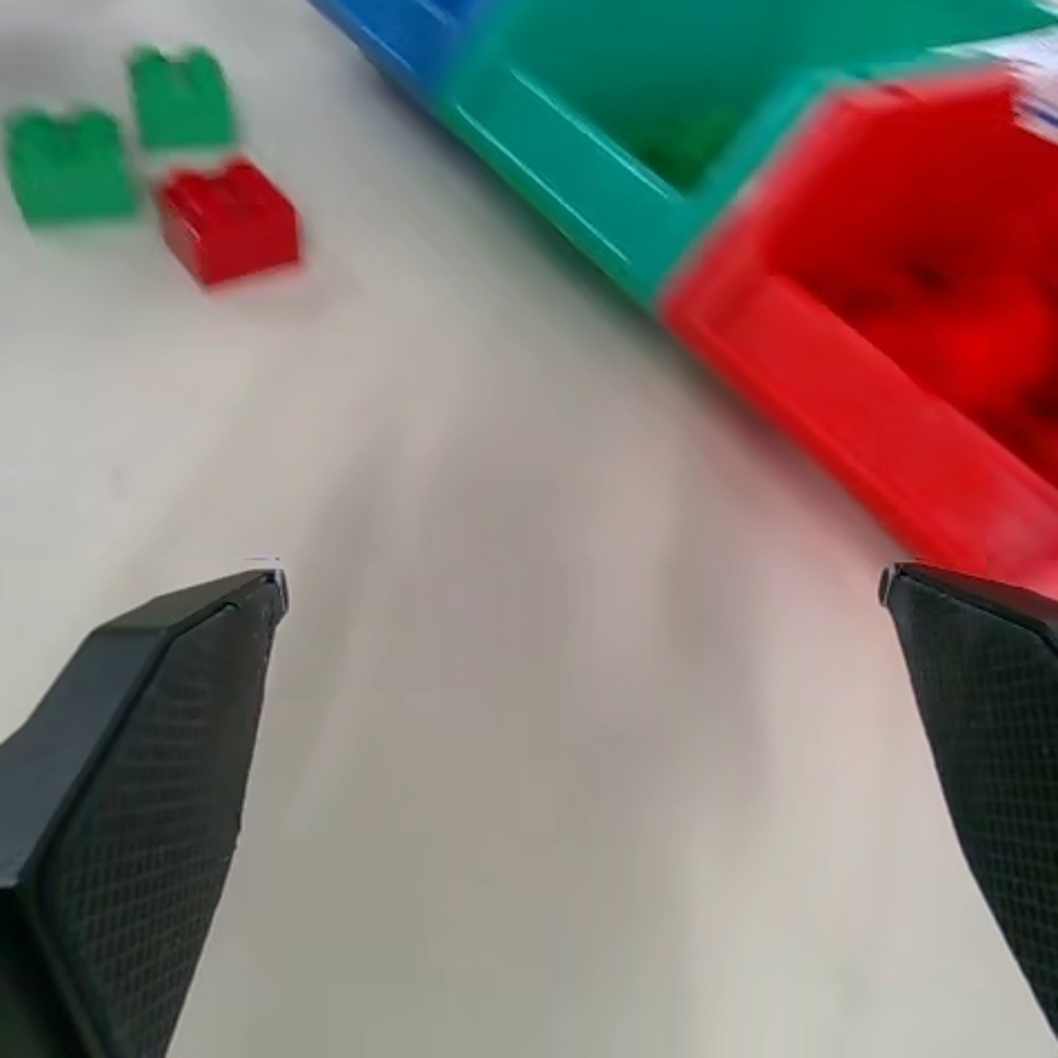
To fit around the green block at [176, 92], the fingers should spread 0.032 m.
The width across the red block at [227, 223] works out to 0.041 m.
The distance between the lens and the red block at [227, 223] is 0.250 m.
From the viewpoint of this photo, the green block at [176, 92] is 0.296 m away.
